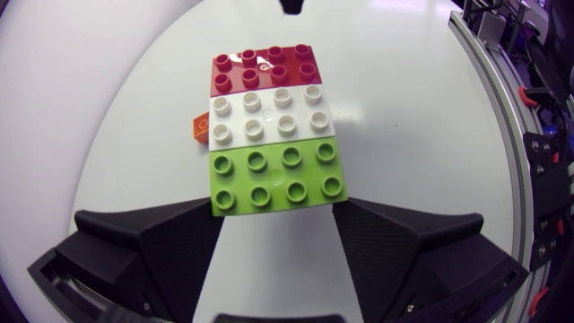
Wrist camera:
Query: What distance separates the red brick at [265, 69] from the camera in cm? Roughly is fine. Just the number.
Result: 12
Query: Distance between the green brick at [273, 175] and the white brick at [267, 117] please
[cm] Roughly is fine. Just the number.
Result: 3
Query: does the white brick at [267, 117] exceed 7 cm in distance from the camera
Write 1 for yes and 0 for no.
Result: 1
